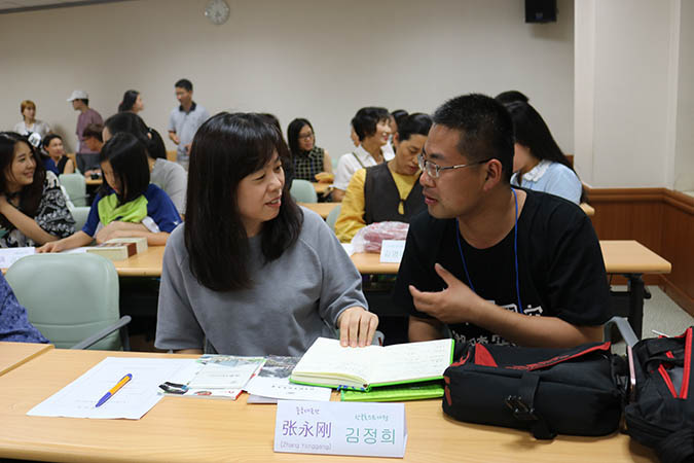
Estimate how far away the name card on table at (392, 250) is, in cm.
277.5
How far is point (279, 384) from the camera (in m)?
1.349
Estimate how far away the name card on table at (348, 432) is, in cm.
111.2
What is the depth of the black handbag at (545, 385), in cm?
111.8
